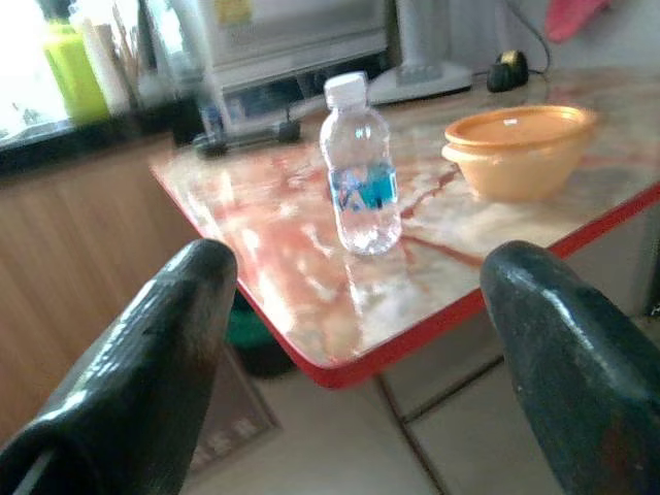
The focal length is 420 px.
Depth of the spot at pixel (502, 129) from the viewer (centimetres)? Round it. Just the number. 42
Guess how far the spot at pixel (620, 324) is from the lens. Give it in centimetres. Round it. Just the number. 7
Distance from camera to the spot at pixel (425, 206): does it exceed 30 cm? Return a boolean. True
Estimate the distance between the camera and the spot at pixel (579, 213). Give it in centimetres. Round it. Just the number. 34
what is distance between the spot at pixel (20, 369) and the spot at pixel (102, 341)
Give it in centimetres. Round it. Just the number. 112
Depth check: which is nearer the camera, the spot at pixel (102, 341) or the spot at pixel (100, 32)? spot at pixel (102, 341)
Tell me the distance from the viewpoint to the spot at pixel (20, 369). Give it in centimetres. Round it. Just the number. 93
